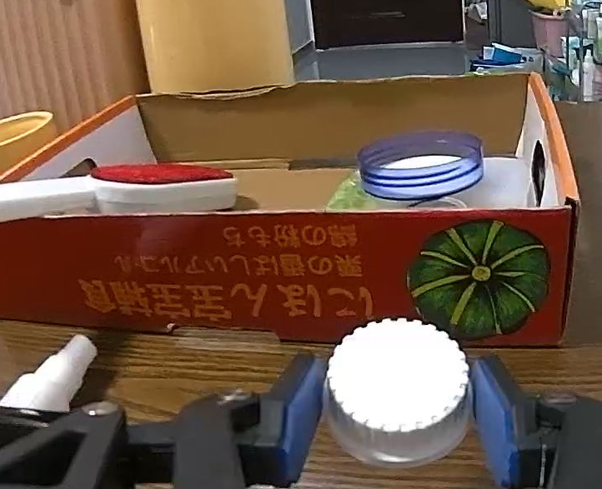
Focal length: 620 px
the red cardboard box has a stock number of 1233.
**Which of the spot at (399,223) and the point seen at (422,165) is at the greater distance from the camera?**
The point seen at (422,165).

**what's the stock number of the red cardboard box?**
it's 1233

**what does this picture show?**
a gripper holding a white-lidded container in front of an open red cardboard box on a wooden table.

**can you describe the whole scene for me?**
a gripper with blue pads is holding a small clear container with a white ribbed lid above a wooden table. behind it is an open red cardboard box with upside-down writing and a green pumpkin picture, holding a white-handled brush with a red pad and a blue ring-shaped item. further back there's a room with a dark door and some clutter on the right.

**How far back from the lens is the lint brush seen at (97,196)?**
33.2 cm.

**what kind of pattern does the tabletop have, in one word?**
woodgrain

